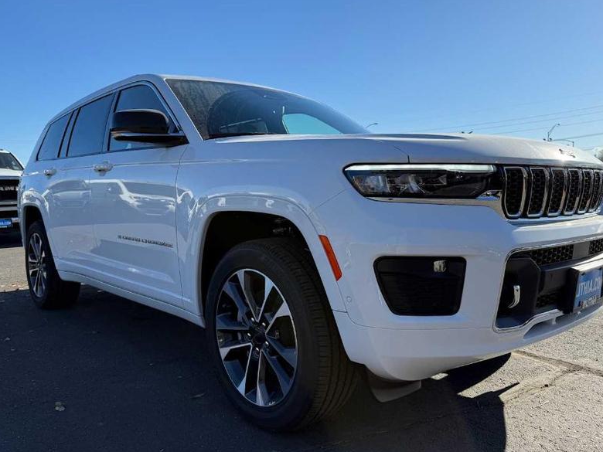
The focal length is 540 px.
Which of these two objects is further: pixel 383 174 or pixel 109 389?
pixel 109 389

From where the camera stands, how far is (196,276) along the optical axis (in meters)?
2.92

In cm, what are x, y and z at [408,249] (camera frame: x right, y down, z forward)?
(40, 9, 199)

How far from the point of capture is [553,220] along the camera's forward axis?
2.36 meters

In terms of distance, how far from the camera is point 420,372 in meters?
2.14

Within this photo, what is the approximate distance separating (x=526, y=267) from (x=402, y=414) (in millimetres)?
1088

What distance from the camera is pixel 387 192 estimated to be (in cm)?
207

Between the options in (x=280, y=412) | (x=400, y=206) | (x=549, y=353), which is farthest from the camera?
(x=549, y=353)

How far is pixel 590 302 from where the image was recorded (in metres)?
2.52

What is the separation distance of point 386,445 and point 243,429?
27.4 inches

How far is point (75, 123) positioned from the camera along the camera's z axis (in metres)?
4.73

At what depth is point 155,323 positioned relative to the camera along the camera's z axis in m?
4.55

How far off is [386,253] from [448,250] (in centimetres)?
23

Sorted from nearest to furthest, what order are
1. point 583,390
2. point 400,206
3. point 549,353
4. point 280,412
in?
1. point 400,206
2. point 280,412
3. point 583,390
4. point 549,353

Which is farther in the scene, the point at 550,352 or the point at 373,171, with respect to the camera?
the point at 550,352

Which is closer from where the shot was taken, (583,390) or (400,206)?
(400,206)

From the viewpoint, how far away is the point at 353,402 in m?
2.92

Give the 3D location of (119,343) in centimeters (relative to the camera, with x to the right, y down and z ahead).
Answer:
(-136, 88, 402)

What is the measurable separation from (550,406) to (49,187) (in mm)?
4207

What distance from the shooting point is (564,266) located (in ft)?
7.54

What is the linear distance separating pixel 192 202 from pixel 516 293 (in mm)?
1670

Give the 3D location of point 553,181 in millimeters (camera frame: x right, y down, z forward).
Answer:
(1100, -192, 2368)

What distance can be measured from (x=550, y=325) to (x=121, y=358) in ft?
8.93
